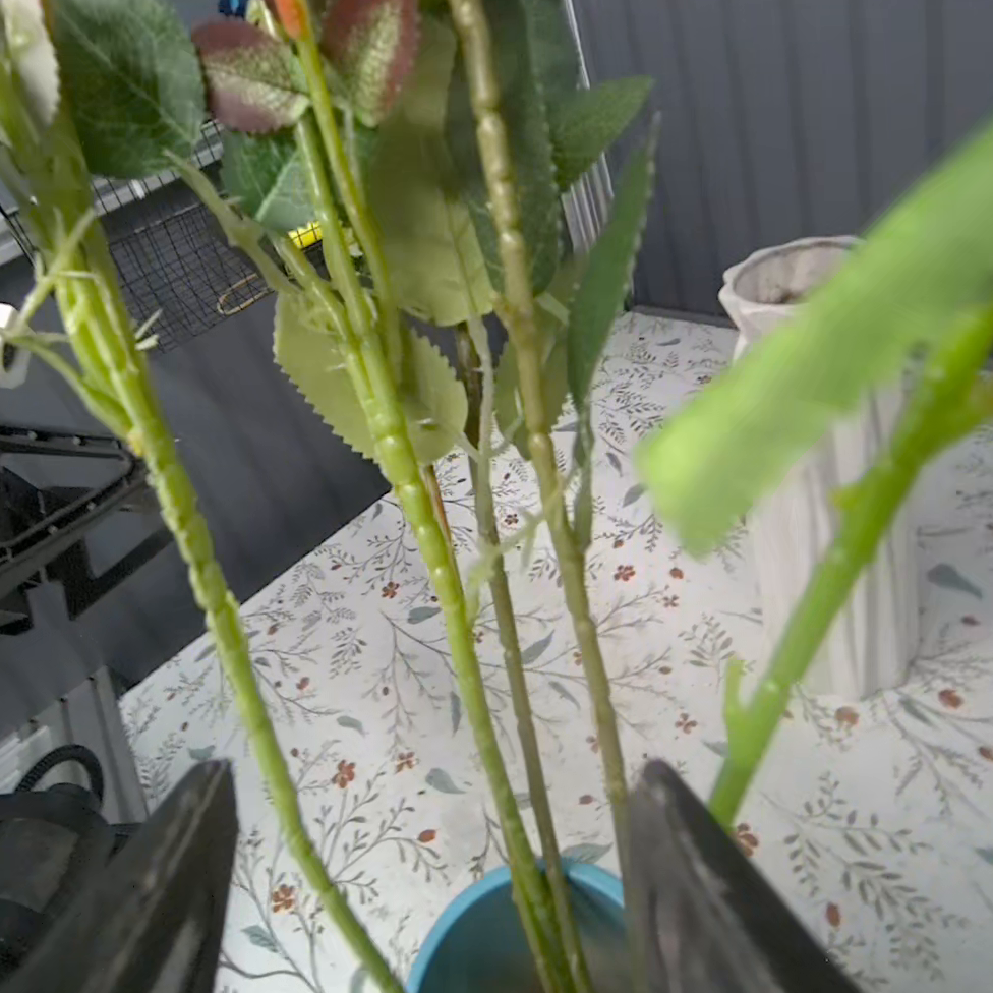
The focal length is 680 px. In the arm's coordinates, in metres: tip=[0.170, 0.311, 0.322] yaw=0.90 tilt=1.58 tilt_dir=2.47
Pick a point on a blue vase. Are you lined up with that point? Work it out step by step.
Blue vase: at (471, 981)
Where the gripper would land, going straight down: below the picture
Offset right in the picture ≈ -0.029 m
Offset up in the picture ≈ 0.036 m
Picture right, in the arm's axes = (cos(yaw), sin(yaw)) = (cos(0.90), sin(0.90)) = (0.622, 0.783)
Picture up, in the arm's axes = (-sin(yaw), cos(yaw)) = (-0.783, 0.622)
Move = offset right × picture right + offset up × picture up = -0.029 × (0.622, 0.783) + 0.036 × (-0.783, 0.622) = (-0.046, 0.000) m
Goal = tip + move = (0.170, 0.311) + (-0.046, 0.000) = (0.124, 0.311) m
Distance to move = √((-0.046)² + 0.000²) = 0.046 m
Lined up (within 0.02 m)? 0.046 ≥ 0.02, so no
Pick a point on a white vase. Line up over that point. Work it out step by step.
White vase: at (865, 659)
Where the gripper would land, going straight down: below the picture
Offset right in the picture ≈ 0.163 m
Offset up in the picture ≈ 0.218 m
Picture right, in the arm's axes = (cos(yaw), sin(yaw)) = (cos(0.90), sin(0.90)) = (0.622, 0.783)
Picture up, in the arm's axes = (-sin(yaw), cos(yaw)) = (-0.783, 0.622)
Move = offset right × picture right + offset up × picture up = 0.163 × (0.622, 0.783) + 0.218 × (-0.783, 0.622) = (-0.069, 0.263) m
Goal = tip + move = (0.170, 0.311) + (-0.069, 0.263) = (0.101, 0.574) m
Distance to move = √((-0.069)² + 0.263²) = 0.272 m
Lined up before the move (within 0.02 m)? 0.272 ≥ 0.02, so no
